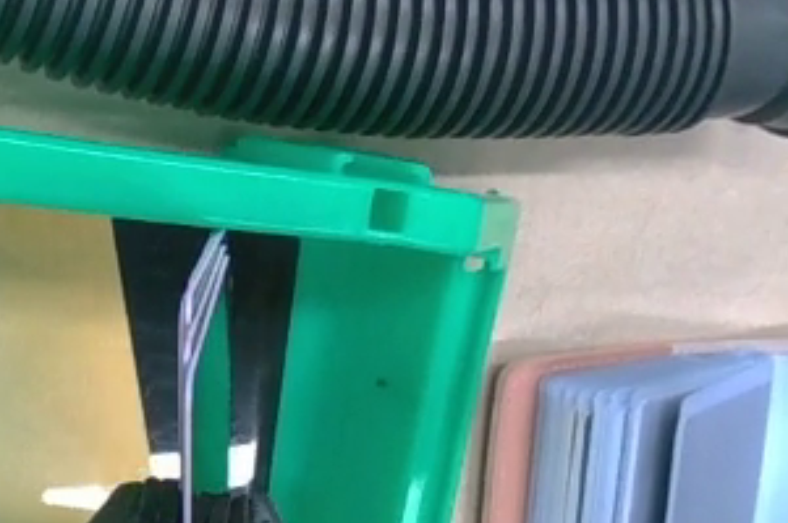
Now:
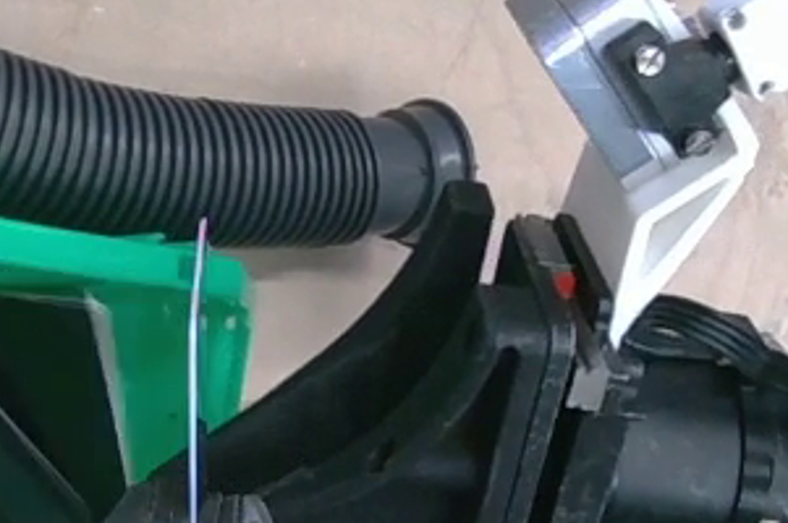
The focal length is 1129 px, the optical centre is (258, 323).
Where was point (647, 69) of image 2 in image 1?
moved
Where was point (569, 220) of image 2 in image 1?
moved
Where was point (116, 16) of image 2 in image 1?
out of view
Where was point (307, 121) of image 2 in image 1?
out of view
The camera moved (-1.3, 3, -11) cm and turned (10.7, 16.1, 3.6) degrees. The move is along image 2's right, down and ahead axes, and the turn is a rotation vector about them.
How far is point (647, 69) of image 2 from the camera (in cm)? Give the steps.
Same point in image 1: it moved, so can't triangulate
Depth by eye: about 21.3 cm
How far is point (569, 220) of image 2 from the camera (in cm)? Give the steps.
Same point in image 1: it moved, so can't triangulate
Depth by eye: about 24.6 cm
